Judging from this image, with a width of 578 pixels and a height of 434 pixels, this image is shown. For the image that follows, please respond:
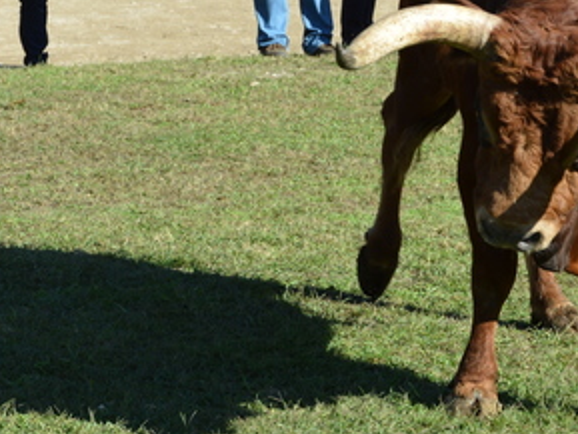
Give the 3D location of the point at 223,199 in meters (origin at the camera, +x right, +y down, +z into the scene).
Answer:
(-0.28, -0.08, 7.60)

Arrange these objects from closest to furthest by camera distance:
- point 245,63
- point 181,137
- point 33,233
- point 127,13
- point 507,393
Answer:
point 507,393 < point 33,233 < point 181,137 < point 245,63 < point 127,13

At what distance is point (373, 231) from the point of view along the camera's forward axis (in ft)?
20.0

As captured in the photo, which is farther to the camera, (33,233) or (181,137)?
(181,137)

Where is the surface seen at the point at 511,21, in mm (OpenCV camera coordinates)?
(574, -508, 4567)

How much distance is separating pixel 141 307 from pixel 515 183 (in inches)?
83.4

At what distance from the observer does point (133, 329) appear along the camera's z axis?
233 inches

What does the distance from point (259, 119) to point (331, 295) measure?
2.96 meters

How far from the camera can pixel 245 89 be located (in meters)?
9.93

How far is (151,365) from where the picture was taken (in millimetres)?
5564

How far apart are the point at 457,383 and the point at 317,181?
2860 mm

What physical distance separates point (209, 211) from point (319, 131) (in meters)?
1.56

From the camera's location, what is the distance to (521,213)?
4.31 m

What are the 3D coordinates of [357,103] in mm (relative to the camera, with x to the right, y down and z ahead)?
(363, -610, 9513)

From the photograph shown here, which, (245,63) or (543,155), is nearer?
(543,155)

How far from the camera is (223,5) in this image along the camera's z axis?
1391 centimetres

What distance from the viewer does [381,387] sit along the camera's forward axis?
5.30m

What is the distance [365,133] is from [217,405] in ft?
12.3

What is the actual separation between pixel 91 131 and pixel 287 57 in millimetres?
2467

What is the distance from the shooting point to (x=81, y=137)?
347 inches

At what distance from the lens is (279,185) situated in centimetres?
780

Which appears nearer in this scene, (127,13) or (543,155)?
(543,155)

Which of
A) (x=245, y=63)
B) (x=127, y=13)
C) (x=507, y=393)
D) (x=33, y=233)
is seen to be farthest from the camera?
(x=127, y=13)
